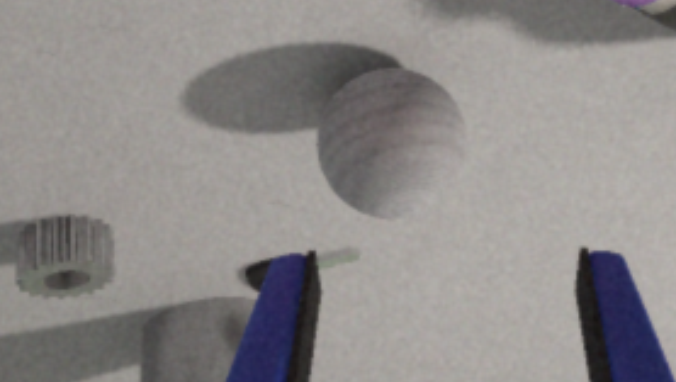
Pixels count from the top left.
depth at the gear near 64,251: 0.28m
depth at the ball near 392,144: 0.22m
depth at point 631,118: 0.30m
depth at point 329,37: 0.23m
depth at point 319,10: 0.22m
depth at point 446,215: 0.34m
distance between the ball near 392,144 and point 631,118: 0.12m
